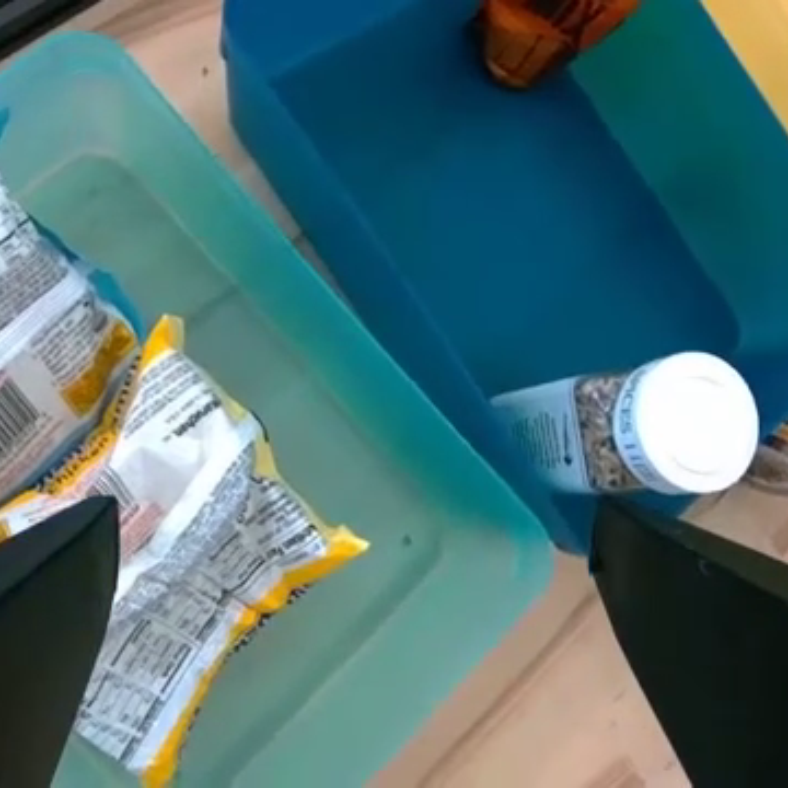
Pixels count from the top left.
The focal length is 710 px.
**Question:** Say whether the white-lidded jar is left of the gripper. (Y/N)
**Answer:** N

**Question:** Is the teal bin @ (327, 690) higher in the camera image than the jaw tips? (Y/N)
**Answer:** N.

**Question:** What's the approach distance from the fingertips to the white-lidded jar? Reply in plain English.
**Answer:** Approx. 10.4 centimeters.

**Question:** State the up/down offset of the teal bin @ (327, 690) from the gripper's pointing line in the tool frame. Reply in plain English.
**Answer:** You need 15.8 centimeters down.

